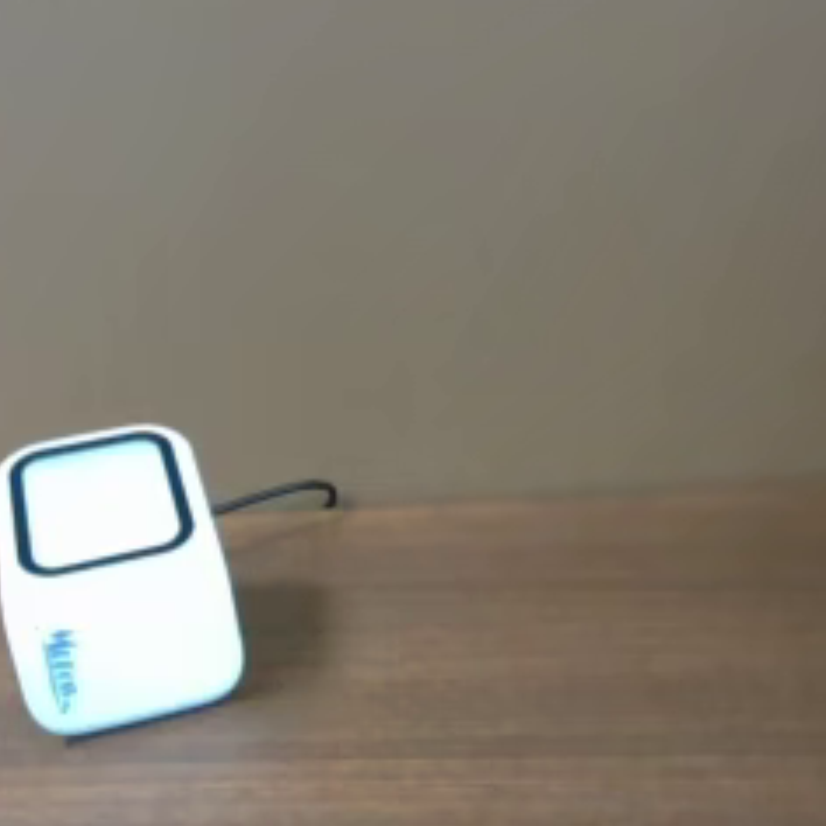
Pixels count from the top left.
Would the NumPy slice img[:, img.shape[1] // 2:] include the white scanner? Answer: No.
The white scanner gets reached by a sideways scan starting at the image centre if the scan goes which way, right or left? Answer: Left.
